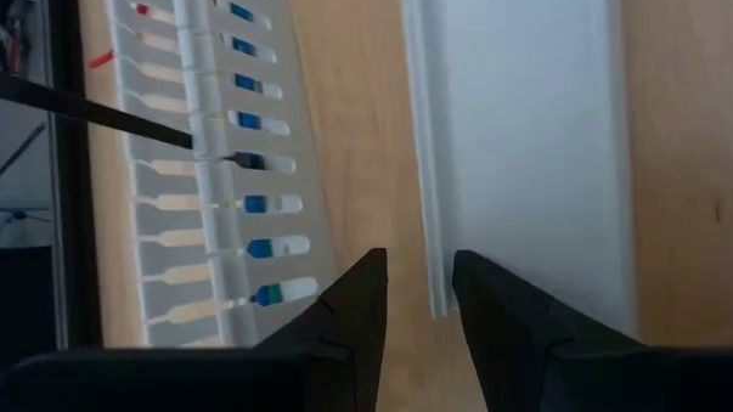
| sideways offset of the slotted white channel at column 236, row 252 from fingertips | left by 6 centimeters |
